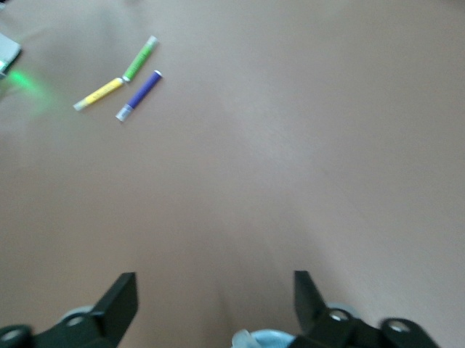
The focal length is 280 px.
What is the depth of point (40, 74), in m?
0.848
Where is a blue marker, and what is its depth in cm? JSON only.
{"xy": [155, 77], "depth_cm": 59.6}
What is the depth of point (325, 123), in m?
0.403
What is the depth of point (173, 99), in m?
0.554
